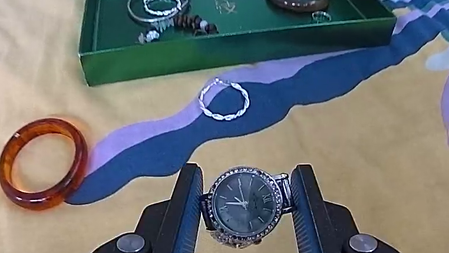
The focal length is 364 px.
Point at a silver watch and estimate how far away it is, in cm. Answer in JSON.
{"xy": [242, 203], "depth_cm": 10.8}
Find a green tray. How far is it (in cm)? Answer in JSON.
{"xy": [238, 52], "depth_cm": 31.3}
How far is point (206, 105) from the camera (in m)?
0.279
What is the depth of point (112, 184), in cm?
23.0
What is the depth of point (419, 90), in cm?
30.7
